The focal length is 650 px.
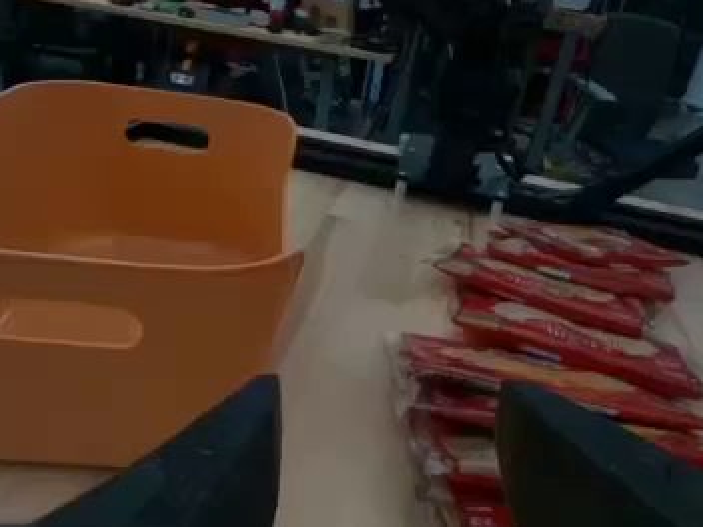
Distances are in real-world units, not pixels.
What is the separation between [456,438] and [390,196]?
1.369 ft

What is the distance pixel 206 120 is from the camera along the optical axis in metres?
0.48

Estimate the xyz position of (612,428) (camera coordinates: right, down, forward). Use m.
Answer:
(0.034, 0.021, 0.083)

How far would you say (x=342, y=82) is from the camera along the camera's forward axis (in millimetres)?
3236

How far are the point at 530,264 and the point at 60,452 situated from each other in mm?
420

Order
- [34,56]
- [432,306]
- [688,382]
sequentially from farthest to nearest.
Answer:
1. [34,56]
2. [432,306]
3. [688,382]

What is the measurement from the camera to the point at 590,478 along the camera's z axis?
0.07 meters

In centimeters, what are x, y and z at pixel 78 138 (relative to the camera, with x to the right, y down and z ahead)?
(-19.5, -8.9, 46.3)

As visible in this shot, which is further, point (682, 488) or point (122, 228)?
point (122, 228)

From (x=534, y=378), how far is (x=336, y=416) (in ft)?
0.38

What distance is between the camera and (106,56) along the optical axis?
293.5cm

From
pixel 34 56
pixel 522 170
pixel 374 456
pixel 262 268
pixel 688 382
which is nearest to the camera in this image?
pixel 262 268

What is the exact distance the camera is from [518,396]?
0.10 metres

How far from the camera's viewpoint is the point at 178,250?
49.7cm

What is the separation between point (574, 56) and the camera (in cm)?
291.2

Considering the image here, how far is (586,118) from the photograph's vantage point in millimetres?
2996

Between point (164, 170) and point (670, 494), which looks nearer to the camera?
point (670, 494)

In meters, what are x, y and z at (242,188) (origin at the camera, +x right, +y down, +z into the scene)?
(-0.082, -0.056, 0.488)

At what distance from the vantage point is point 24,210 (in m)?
0.42

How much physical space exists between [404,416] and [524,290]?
19.4 centimetres

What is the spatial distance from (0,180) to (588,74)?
2964 mm

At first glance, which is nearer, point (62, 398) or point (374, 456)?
point (62, 398)

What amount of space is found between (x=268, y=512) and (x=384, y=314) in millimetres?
388
